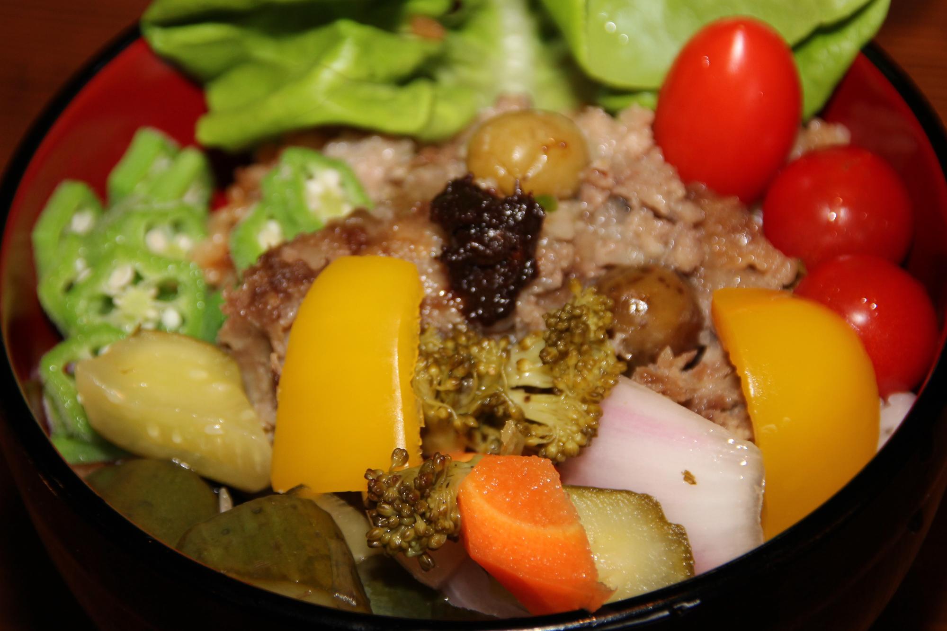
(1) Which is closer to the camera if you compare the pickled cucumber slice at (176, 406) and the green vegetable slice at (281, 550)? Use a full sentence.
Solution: Between the pickled cucumber slice at (176, 406) and the green vegetable slice at (281, 550), the lens is nearest to the green vegetable slice.
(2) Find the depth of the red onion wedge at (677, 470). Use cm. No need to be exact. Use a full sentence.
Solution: Looking through the camera, the red onion wedge at (677, 470) is about 20 centimetres away.
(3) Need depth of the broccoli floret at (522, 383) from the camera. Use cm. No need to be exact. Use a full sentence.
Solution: Looking through the camera, the broccoli floret at (522, 383) is about 21 centimetres away.
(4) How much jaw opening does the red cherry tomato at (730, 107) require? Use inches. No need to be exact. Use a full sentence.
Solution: To grasp the red cherry tomato at (730, 107), the gripper must open about 1 inch.
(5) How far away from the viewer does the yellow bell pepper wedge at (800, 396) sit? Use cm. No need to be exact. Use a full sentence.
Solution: The z-distance from the camera to the yellow bell pepper wedge at (800, 396) is 20 centimetres.
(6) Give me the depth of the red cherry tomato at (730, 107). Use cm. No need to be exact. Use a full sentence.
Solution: From where the picture was taken, the red cherry tomato at (730, 107) is about 24 centimetres away.
